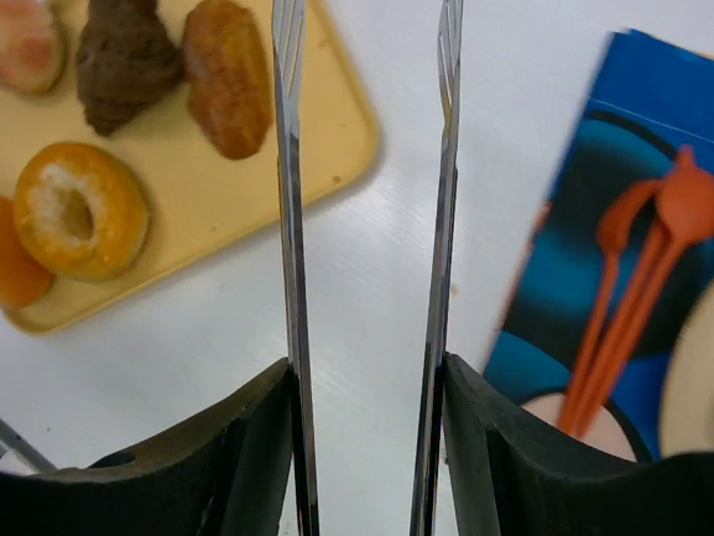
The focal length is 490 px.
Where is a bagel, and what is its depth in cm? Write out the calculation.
Position in the image: (81, 209)
Edges: (15, 195), (146, 228)
Size in pixels = sqrt((146 - 15)^2 + (228 - 195)^2) = 135 px
Physical size ≈ 8.7 cm
Distance = focal length * physical size / size in pixels = 490 * 8.7 / 135 = 31.6 cm
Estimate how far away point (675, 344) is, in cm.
28.8
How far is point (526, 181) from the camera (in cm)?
30.5
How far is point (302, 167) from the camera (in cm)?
32.6
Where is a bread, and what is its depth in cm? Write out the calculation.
Position in the image: (229, 102)
Edges: (189, 83), (269, 74)
Size in pixels = sqrt((269 - 189)^2 + (83 - 74)^2) = 81 px
Physical size ≈ 5.2 cm
Distance = focal length * physical size / size in pixels = 490 * 5.2 / 81 = 31.5 cm
